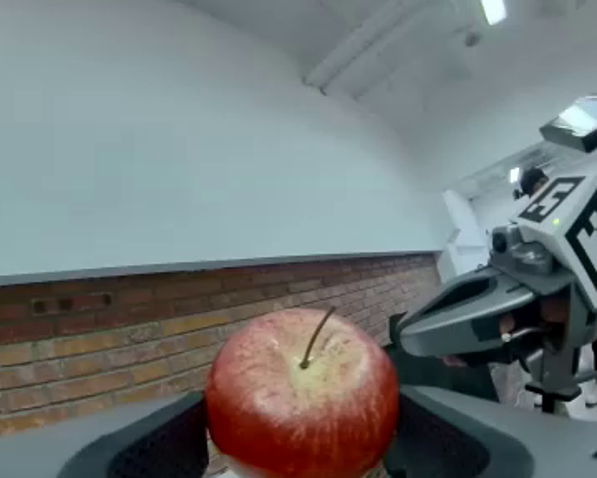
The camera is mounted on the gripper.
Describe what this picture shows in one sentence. A gripper holds a red apple in front of a wall that is white above and brick below, with another gripper device visible on the right.
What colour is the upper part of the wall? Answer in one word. White
Range to point (256,63) in m? 1.46 m
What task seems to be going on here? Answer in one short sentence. A gripper is picking up or moving a piece of fruit.
Depth of the apple @ (304,400) from the viewer in m? 0.06 m
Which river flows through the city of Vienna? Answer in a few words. The Danube
What's the z-distance of point (319,332) from the camera in m? 0.08 m
